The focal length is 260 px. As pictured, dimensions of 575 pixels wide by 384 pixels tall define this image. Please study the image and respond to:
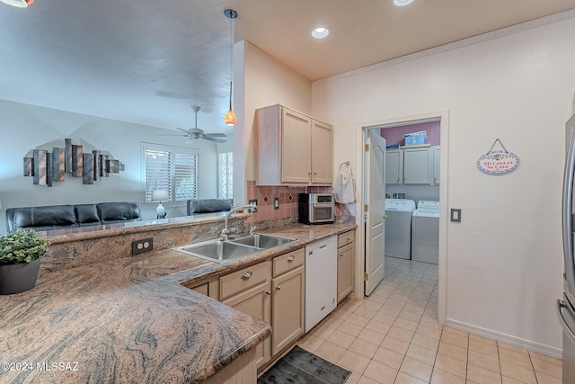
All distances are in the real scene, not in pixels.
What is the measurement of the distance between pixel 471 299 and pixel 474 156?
1.32 metres

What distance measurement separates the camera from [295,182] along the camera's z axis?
103 inches

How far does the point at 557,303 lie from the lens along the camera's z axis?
1451mm

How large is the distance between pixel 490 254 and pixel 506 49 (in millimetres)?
1783

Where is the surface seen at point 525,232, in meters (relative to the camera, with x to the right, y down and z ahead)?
(1.98, 0.34, 2.18)

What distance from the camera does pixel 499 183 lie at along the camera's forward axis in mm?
2266

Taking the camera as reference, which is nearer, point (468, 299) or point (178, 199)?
point (468, 299)

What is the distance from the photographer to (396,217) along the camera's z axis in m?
4.69

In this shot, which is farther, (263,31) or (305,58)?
(305,58)

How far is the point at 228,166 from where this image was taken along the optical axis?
23.9 ft

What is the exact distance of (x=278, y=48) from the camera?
2.60 m

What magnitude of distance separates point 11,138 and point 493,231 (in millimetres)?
6870

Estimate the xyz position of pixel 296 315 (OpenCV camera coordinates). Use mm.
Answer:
(70, 1011, 2146)

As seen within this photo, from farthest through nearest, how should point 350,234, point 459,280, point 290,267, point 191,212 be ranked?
point 191,212 → point 350,234 → point 459,280 → point 290,267

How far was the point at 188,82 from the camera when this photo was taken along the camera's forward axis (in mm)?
3521

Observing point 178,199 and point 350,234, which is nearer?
point 350,234

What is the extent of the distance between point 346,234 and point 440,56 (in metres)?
2.01

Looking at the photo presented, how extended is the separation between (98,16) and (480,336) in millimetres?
4264

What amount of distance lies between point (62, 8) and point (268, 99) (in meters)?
1.76

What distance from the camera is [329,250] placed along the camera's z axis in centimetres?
257

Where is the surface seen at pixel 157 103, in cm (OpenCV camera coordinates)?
(-222, -151, 448)

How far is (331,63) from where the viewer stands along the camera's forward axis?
2.92 m

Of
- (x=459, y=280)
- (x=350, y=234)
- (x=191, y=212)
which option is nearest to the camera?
(x=459, y=280)
